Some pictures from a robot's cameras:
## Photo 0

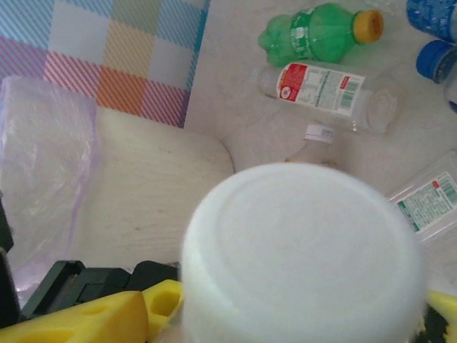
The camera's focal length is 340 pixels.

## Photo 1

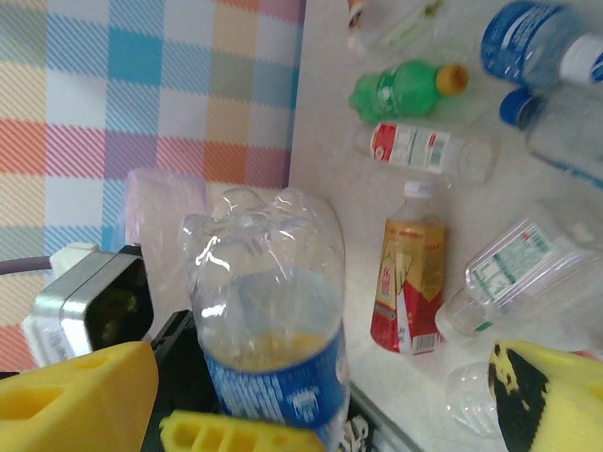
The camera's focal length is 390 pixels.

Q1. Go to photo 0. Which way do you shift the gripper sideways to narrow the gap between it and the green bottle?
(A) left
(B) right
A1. B

